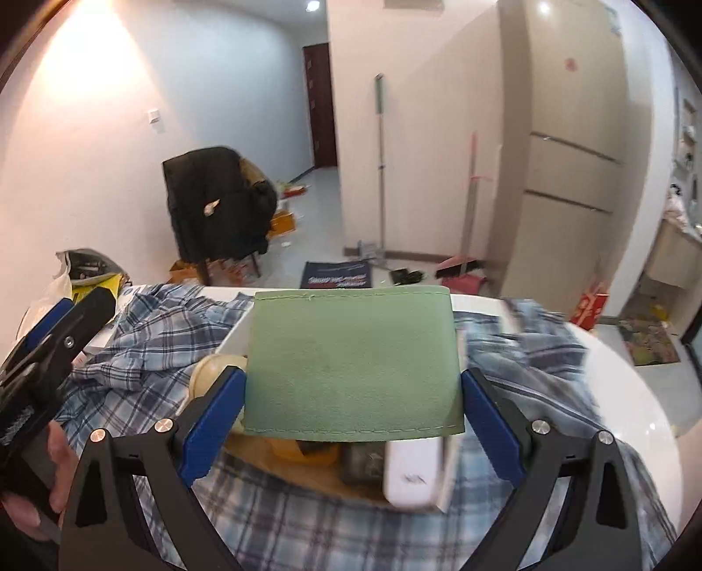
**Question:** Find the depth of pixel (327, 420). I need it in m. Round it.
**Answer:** Depth: 0.10 m.

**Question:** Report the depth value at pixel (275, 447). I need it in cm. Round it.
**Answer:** The depth is 20 cm.

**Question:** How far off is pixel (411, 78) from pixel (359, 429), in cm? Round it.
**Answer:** approx 156 cm

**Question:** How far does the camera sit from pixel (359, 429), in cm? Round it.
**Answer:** Close to 10 cm.

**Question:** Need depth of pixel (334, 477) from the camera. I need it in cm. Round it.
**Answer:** Roughly 19 cm from the viewpoint.

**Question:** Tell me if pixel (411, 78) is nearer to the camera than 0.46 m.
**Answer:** no

